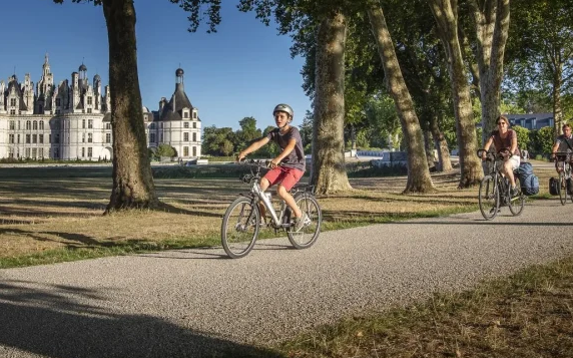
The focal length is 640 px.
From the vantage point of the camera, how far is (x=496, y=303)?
16.7 feet

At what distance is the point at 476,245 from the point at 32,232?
714cm

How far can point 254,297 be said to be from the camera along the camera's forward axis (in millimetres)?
5385

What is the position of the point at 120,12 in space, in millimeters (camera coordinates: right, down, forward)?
(-3654, -3665, 13825)

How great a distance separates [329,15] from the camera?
15.7 metres

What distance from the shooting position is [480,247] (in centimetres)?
832

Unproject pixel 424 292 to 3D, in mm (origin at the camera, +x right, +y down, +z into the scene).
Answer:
(1187, 975, 5570)

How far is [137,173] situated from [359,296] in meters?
9.37

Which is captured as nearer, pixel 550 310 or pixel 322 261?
pixel 550 310

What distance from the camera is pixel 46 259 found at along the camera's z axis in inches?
304

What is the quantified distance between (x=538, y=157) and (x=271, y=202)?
76228 millimetres

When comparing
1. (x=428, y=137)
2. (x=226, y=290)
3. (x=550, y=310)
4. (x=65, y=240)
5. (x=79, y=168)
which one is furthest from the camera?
(x=79, y=168)

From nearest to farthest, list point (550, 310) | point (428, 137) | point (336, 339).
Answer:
point (336, 339) → point (550, 310) → point (428, 137)

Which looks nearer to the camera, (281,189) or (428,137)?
(281,189)

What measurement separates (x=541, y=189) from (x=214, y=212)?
11.9 metres

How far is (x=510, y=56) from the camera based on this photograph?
35843 mm

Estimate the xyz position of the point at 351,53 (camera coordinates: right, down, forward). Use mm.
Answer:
(3343, -6493, 32985)

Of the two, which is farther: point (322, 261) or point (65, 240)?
point (65, 240)

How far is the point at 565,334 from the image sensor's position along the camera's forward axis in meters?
4.20

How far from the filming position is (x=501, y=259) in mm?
7330

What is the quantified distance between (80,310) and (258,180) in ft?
11.5

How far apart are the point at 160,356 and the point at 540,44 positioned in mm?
39133

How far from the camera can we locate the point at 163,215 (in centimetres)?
1313
